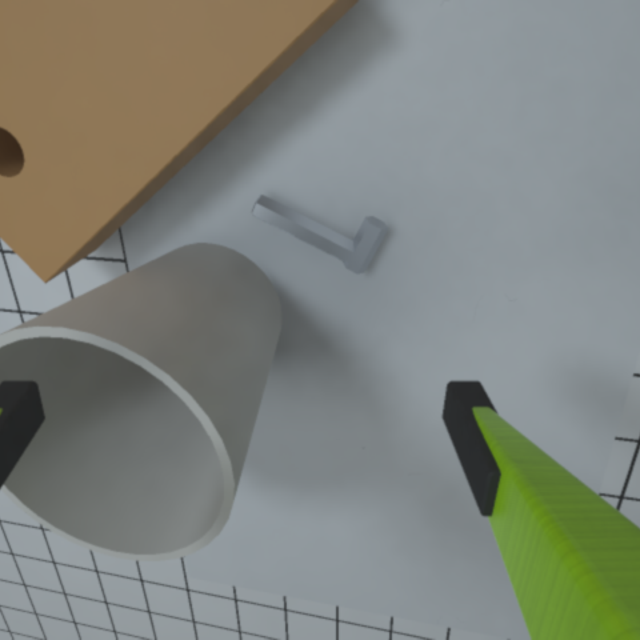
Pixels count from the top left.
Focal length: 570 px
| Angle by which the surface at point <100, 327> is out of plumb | 8° |
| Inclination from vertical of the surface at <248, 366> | 8° |
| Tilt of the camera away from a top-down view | 31° |
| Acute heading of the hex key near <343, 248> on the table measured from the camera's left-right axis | 24° |
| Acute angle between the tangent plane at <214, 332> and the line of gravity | 8° |
